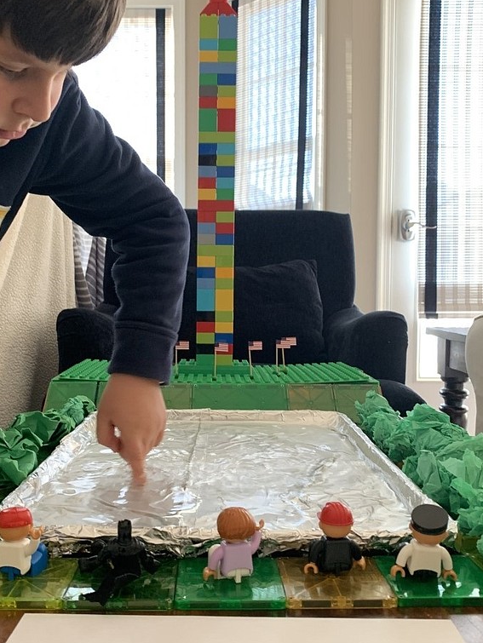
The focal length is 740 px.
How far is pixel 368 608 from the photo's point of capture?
527 mm

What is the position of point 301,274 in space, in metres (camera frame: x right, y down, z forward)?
(0.18, -0.14, 2.24)

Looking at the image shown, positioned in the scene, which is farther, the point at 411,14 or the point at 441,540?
the point at 411,14

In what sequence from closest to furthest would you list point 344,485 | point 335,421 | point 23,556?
point 23,556 → point 344,485 → point 335,421

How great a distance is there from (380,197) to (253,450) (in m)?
2.43

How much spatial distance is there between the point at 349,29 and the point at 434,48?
370mm

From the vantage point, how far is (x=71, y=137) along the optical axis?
783 mm

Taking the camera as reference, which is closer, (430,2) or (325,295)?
(325,295)

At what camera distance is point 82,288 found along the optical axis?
2.26 meters

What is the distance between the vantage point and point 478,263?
3244 millimetres

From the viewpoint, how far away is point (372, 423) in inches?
39.4

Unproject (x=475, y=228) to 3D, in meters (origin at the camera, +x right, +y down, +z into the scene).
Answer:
(1.01, -0.40, 3.23)

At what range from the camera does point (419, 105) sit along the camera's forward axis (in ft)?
10.4

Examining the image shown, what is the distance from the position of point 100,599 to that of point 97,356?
1277 mm

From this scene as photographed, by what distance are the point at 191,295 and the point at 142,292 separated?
135 cm

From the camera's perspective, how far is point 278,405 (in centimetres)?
114

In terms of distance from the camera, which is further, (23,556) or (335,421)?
(335,421)

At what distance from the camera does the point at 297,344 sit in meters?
2.16

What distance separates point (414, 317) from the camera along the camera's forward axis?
127 inches

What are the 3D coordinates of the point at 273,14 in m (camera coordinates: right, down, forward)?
(0.15, -1.40, 3.43)

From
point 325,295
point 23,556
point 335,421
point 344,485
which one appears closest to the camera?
point 23,556

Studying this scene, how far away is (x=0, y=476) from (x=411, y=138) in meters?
2.74

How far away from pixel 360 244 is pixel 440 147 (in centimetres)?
53
